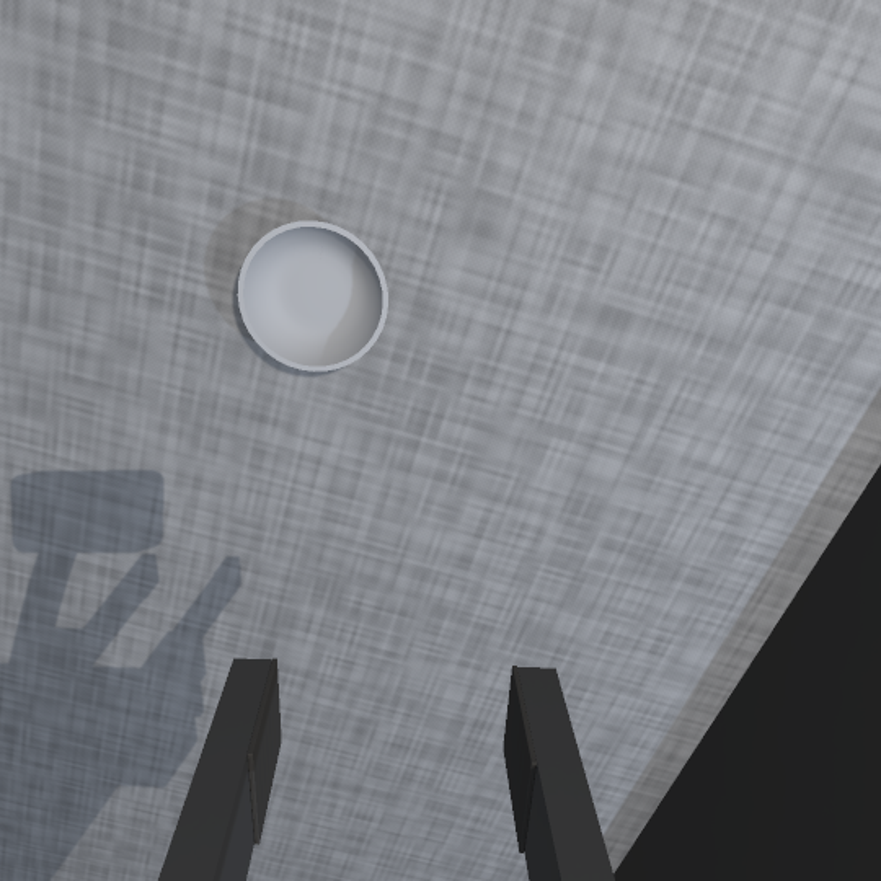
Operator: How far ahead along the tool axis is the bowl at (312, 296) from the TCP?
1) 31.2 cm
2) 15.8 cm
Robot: 1) 31.2 cm
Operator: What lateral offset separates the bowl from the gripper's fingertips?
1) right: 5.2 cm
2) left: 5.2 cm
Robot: 2) left: 5.2 cm
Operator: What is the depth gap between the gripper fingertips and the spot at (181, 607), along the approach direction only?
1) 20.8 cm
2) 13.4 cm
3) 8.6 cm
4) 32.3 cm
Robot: 4) 32.3 cm
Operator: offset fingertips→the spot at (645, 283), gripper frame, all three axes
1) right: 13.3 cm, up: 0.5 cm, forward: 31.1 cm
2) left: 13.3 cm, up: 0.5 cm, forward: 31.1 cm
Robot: 1) right: 13.3 cm, up: 0.5 cm, forward: 31.1 cm
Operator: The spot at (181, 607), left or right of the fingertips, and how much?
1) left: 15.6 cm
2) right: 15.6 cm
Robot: 1) left: 15.6 cm
